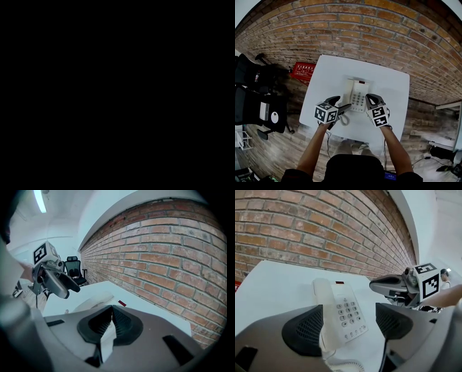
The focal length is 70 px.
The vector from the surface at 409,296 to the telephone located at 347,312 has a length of 18.6 centimeters.
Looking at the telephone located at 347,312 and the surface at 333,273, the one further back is the surface at 333,273.
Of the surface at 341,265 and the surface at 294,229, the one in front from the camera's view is the surface at 294,229.
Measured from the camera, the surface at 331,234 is 31.0 centimeters away.
